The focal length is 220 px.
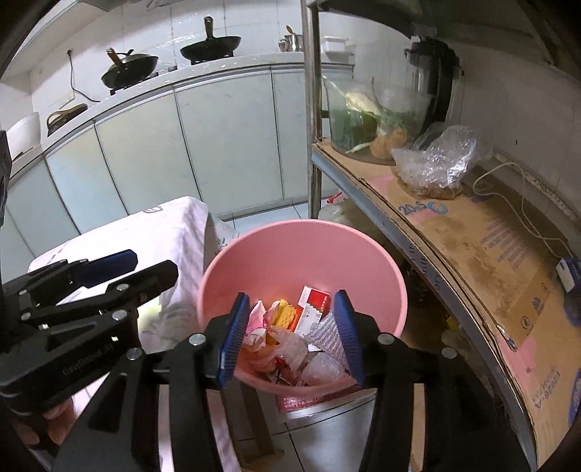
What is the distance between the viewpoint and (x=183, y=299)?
0.23m

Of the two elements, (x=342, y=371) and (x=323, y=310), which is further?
(x=323, y=310)

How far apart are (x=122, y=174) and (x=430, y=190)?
1110 mm

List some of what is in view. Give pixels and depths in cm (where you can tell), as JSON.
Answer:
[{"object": "crumpled plastic bag", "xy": [436, 163], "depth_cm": 24.2}, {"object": "collected trash", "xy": [291, 330]}, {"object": "pink bin", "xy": [301, 254], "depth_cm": 33.3}, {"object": "white counter", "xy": [203, 73], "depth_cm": 63.4}, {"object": "metal shelf", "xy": [454, 225], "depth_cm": 23.3}, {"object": "white cable", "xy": [516, 196]}]

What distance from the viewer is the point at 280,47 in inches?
37.87

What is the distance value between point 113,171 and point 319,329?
104.3 centimetres

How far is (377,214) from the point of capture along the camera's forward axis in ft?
1.04

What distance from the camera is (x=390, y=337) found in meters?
0.08

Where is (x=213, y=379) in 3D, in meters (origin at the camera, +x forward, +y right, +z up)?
(0.061, -0.026, -0.046)

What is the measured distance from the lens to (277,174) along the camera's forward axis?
1.04m

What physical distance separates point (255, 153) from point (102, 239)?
757mm

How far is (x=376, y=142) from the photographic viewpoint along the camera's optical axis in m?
0.37

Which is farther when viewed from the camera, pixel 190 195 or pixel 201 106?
pixel 190 195

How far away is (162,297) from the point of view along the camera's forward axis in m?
0.23

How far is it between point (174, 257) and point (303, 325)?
22.4 cm

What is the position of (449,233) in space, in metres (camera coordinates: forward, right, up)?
(0.224, 0.194, 0.008)

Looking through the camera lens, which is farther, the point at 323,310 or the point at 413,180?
the point at 323,310

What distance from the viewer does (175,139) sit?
775mm
